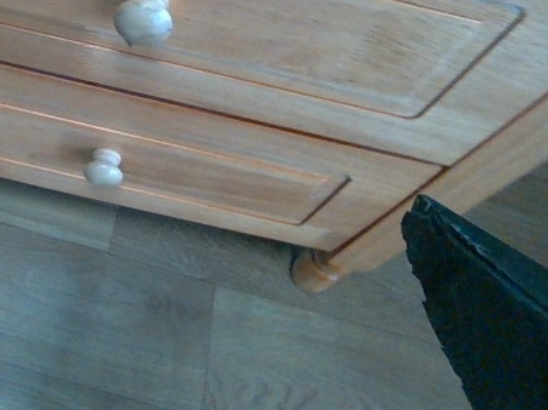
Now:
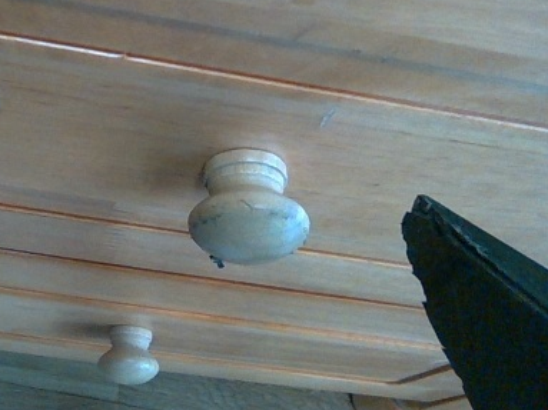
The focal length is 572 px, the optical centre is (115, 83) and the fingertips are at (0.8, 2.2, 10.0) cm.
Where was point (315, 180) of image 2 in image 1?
[185, 9]
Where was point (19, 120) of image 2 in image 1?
out of view
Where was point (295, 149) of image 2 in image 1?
out of view
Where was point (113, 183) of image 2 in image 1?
[83, 10]
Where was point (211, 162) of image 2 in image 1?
out of view
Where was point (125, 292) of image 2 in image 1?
[99, 113]
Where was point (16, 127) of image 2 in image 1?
out of view
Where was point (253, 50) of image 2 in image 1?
out of view
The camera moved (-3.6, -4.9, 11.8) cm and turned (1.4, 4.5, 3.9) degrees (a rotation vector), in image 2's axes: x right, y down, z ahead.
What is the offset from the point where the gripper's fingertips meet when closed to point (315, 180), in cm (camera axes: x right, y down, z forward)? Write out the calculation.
In image 1: (185, 9)
Lens distortion: small
Without the rotation = (185, 9) rotated by (-1.4, -4.5, -3.9) degrees = (135, 21)
Shift in x = 135 − 315 = -180 px
Pixels from centre = 135 − 115 = 20 px
Depth = (focal length × move right − pixels from centre × move ahead) ÷ shift = (572 × (-3.6) − 20 × 11.8) ÷ (-180) = (-2059.2 − 236) ÷ (-180) = -2295.2 ÷ (-180) = 12.8 cm
Right of the camera = (x − centre x) × depth ÷ focal length = (315 − 115) × 12.8 ÷ 572 = 4.5 cm
Down from the camera = (y − centre y) × depth ÷ focal length = (180 − 83) × 12.8 ÷ 572 = 2.2 cm
From the fingertips = (right, down, depth) − fingertips = (4.5, 2.2, 12.8) − (0.8, 2.2, 10.0) = (3.7, 0.0, 2.8) cm
Would the fingertips close on that exact spot? no
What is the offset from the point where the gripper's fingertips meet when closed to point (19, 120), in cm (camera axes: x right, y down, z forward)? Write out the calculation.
In image 1: out of view, so can't triangulate
Depth ≈ 11.8 cm
Right of the camera = (x − centre x) × depth ÷ focal length = (19 − 115) × 11.8 ÷ 572 = -2.0 cm
Down from the camera = (y − centre y) × depth ÷ focal length = (120 − 83) × 11.8 ÷ 572 = 0.8 cm
From the fingertips = (right, down, depth) − fingertips = (-2.0, 0.8, 11.8) − (0.8, 2.2, 10.0) = (-2.8, -1.4, 1.8) cm
Would the fingertips close on that exact spot? no
